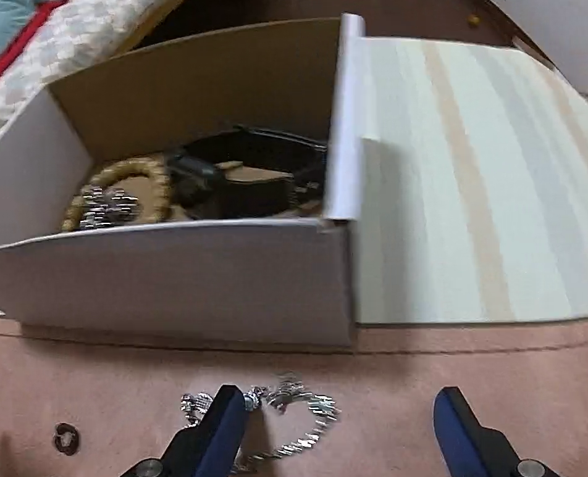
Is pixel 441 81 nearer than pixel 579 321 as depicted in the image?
No

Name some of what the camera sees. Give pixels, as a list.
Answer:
- silver chain bracelet [302, 424]

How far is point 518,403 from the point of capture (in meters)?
0.108

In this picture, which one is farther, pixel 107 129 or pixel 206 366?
pixel 107 129

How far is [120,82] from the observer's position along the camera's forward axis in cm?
18.1

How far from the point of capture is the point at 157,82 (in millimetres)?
181

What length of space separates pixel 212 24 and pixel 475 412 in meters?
1.860

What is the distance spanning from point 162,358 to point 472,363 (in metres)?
0.119

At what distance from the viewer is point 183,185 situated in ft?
0.541

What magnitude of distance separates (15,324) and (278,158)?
169 mm

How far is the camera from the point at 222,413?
0.092 meters

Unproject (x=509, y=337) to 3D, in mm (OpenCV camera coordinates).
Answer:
(80, 35, 123)

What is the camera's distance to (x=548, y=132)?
185 mm

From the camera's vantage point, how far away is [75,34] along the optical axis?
501mm

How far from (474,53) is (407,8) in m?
1.529

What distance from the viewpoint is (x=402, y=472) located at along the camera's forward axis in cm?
10.3

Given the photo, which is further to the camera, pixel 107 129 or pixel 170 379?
pixel 107 129

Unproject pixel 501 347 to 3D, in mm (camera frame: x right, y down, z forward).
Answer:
(76, 39, 122)
